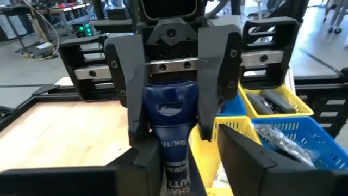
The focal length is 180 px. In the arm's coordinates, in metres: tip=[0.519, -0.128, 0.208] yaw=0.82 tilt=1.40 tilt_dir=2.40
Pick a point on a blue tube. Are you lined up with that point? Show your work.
Blue tube: at (170, 135)
Going straight down, the gripper lands at: (191, 130)
Gap right in the image ≈ -0.012 m
Gap up in the image ≈ -0.021 m
Image right, in the arm's axes = (cos(yaw), sin(yaw)) = (cos(0.82), sin(0.82)) = (0.682, 0.731)
Image up, in the arm's axes = (-sin(yaw), cos(yaw)) = (-0.731, 0.682)
Move = gap right × image right + gap up × image up = -0.012 × (0.682, 0.731) + (-0.021) × (-0.731, 0.682) = (0.007, -0.023) m
New position = tip + move = (0.519, -0.128) + (0.007, -0.023) = (0.526, -0.151) m
Length of the move = √(0.007² + (-0.023)²) = 0.024 m
Lined up (within 0.02 m)? 0.024 ≥ 0.02, so no
